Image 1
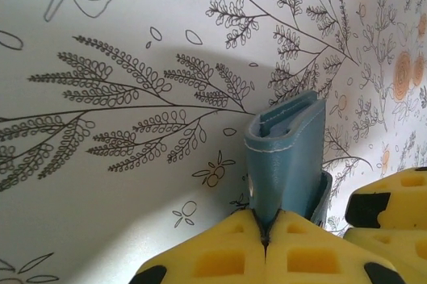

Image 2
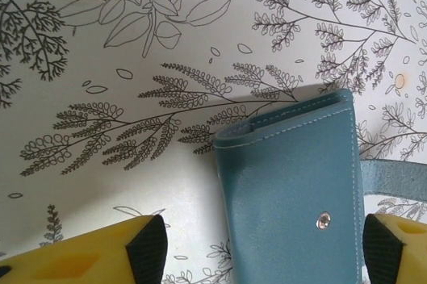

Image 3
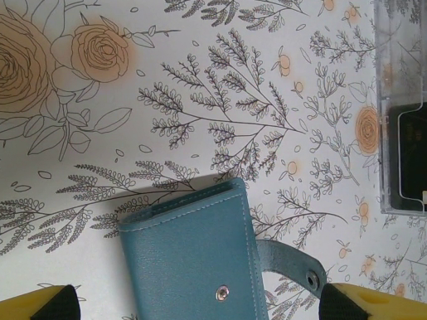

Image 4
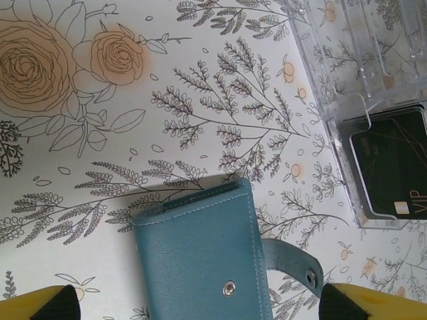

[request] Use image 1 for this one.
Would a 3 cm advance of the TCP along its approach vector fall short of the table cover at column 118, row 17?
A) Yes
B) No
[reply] B) No
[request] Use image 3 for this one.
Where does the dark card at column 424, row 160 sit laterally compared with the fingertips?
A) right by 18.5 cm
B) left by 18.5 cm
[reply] A) right by 18.5 cm
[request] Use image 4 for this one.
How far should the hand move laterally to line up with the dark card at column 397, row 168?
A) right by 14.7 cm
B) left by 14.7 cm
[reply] A) right by 14.7 cm
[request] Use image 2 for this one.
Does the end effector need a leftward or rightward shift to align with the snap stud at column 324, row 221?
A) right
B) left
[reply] A) right
